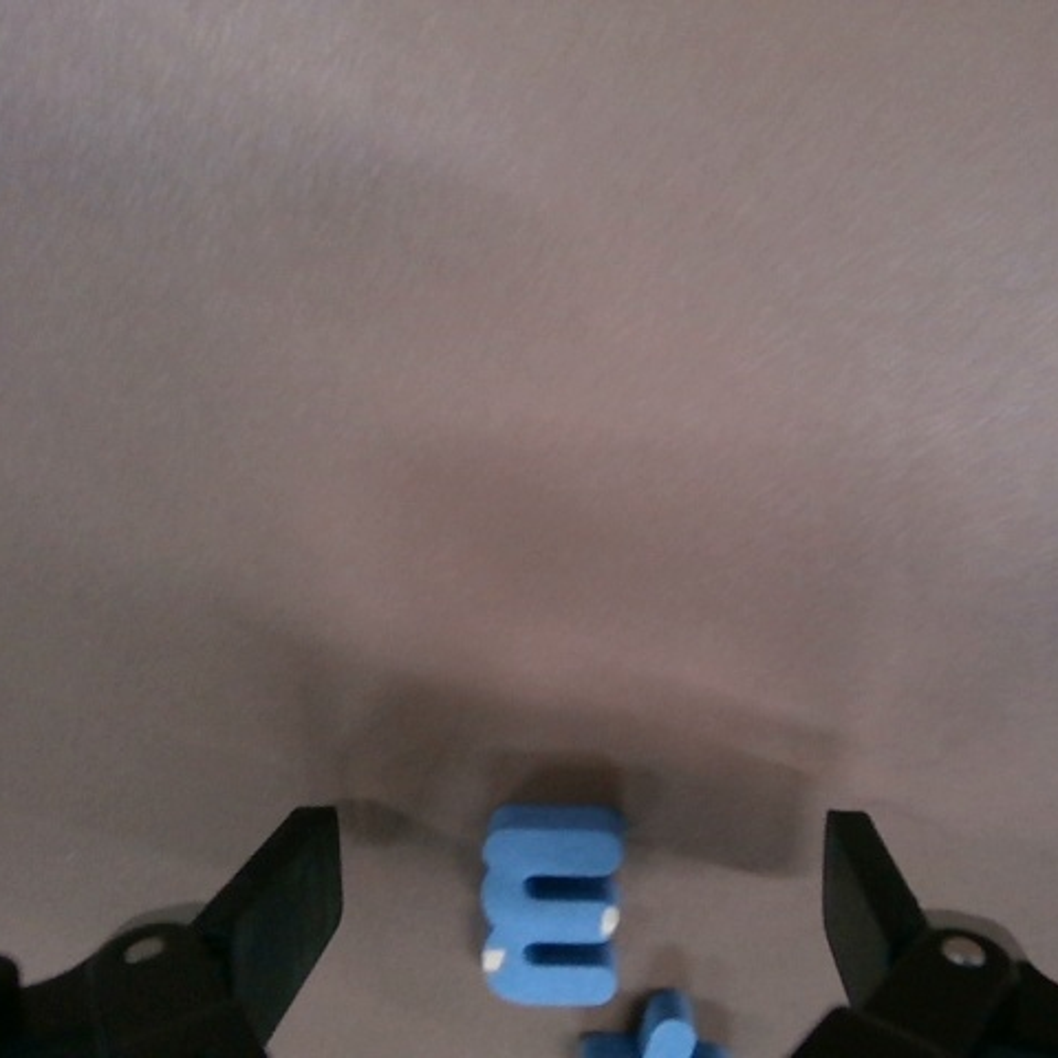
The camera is 13.6 centimetres above the tabletop.
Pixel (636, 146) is 0.0 centimetres above the tabletop.
